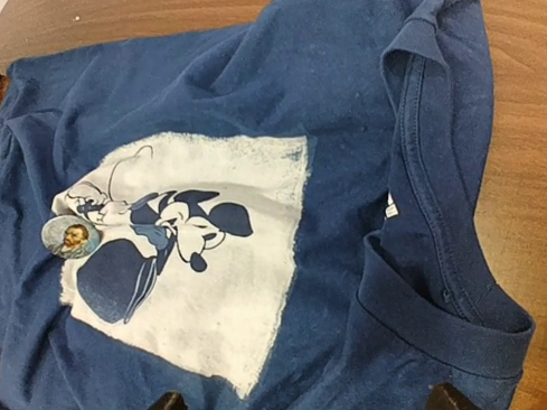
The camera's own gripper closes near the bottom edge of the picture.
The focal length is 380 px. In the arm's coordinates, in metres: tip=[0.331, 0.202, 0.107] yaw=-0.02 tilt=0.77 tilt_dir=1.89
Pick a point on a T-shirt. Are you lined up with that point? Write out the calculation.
T-shirt: pixel (274, 174)
Going straight down, the gripper lands at: (357, 373)
Error right in the picture ≈ -0.047 m
Error up in the picture ≈ 0.107 m
Picture right, in the arm's axes = (cos(yaw), sin(yaw)) = (cos(-0.02), sin(-0.02)) = (1.000, -0.020)
Picture up, in the arm's axes = (-sin(yaw), cos(yaw)) = (0.020, 1.000)
Move = error right * picture right + error up * picture up = -0.047 * (1.000, -0.020) + 0.107 * (0.020, 1.000) = (-0.045, 0.108) m
Goal = tip + move = (0.331, 0.202) + (-0.045, 0.108) = (0.286, 0.310) m
Length of the move = sqrt((-0.045)^2 + 0.108^2) = 0.117 m
Lined up (within 0.02 m)? 0.117 >= 0.02, so no
